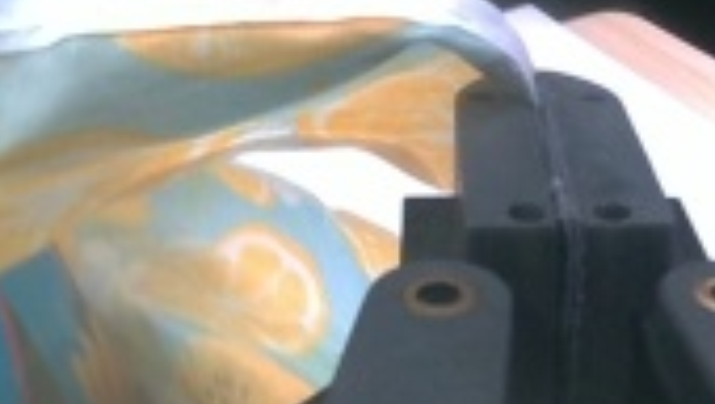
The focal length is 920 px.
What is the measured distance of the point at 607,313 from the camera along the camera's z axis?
0.080m

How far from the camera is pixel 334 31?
0.094 m

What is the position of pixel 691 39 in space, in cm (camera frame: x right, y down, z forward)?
(53.7, -25.8, 140.5)

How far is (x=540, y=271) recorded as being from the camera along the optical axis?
80mm

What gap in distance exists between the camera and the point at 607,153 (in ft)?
0.297

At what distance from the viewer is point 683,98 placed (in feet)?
1.668

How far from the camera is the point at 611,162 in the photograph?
89 mm

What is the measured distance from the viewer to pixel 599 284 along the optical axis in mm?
80

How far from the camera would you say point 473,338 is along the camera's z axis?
65 mm

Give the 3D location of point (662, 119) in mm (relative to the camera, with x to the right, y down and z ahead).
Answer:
(159, -43, 464)

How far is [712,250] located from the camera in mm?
375

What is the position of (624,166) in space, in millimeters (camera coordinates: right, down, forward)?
(26, -3, 88)
